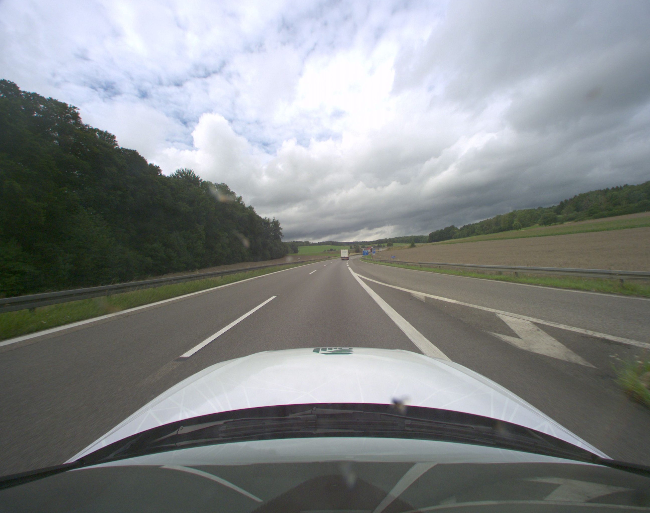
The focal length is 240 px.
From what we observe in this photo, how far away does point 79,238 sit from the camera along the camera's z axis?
3998 centimetres

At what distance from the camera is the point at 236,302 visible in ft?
27.4

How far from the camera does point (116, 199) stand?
48.9 meters

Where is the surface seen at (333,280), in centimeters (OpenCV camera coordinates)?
(23, 160, 1548)

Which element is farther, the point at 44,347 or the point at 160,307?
the point at 160,307

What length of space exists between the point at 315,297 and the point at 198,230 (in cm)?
7347

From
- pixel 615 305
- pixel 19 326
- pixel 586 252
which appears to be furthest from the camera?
pixel 586 252

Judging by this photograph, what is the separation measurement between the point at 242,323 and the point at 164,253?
6663 centimetres

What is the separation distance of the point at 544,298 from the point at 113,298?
13.6 metres

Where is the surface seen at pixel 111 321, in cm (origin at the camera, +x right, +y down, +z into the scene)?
(-550, 165, 614)

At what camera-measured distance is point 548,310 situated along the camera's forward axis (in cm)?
623

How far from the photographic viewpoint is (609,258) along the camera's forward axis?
79.4 feet

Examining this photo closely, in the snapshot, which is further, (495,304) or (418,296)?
(418,296)

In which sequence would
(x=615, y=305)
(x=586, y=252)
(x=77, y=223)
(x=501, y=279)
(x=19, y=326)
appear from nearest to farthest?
(x=19, y=326) < (x=615, y=305) < (x=501, y=279) < (x=586, y=252) < (x=77, y=223)

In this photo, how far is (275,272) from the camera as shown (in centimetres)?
2466

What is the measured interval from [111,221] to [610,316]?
227ft

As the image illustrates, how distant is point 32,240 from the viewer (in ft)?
115

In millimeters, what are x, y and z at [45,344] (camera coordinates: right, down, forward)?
(-5201, 1612, 4449)

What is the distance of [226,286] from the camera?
1304 centimetres

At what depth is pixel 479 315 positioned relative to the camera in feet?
19.3

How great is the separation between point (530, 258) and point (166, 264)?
7256 cm

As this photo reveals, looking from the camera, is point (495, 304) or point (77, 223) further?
point (77, 223)

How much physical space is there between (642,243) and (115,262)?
262 feet
